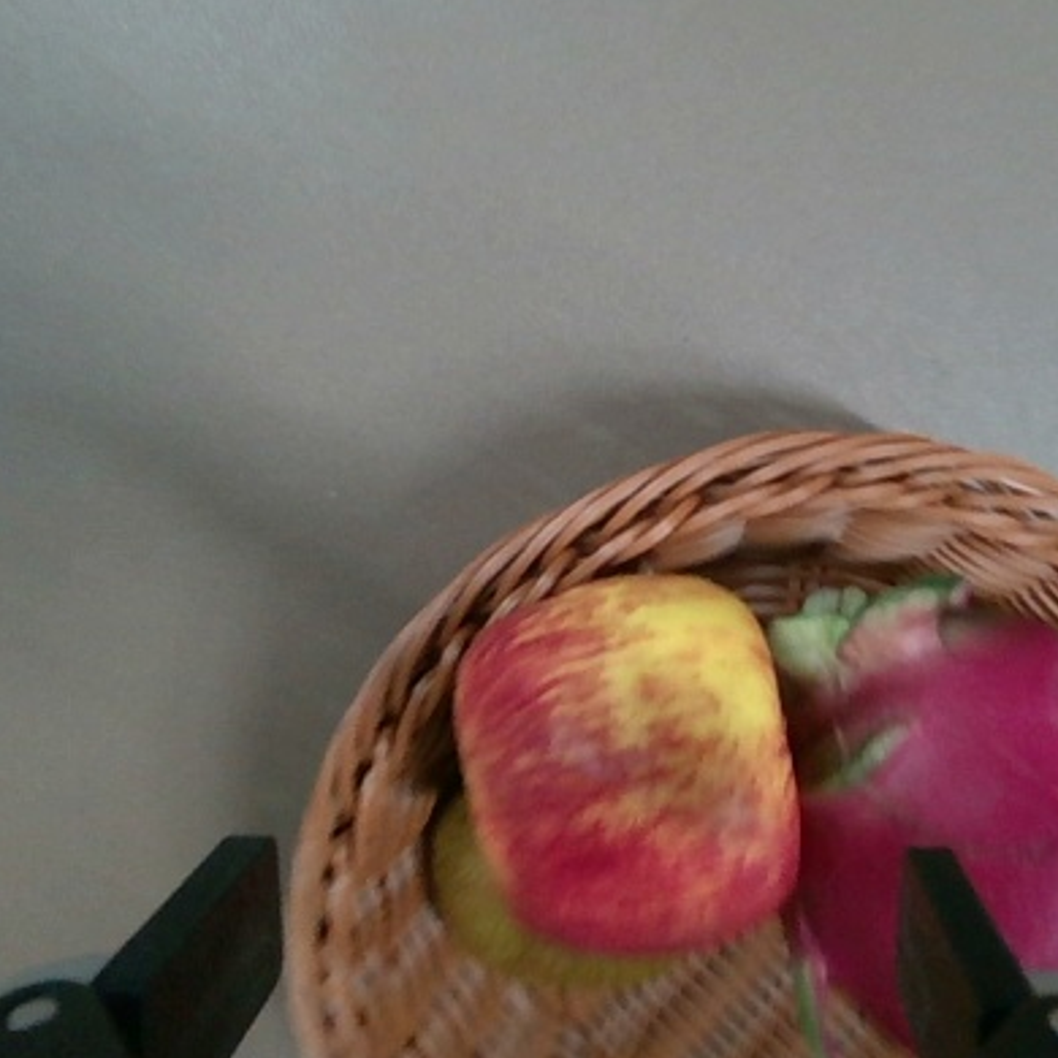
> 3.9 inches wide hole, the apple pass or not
yes
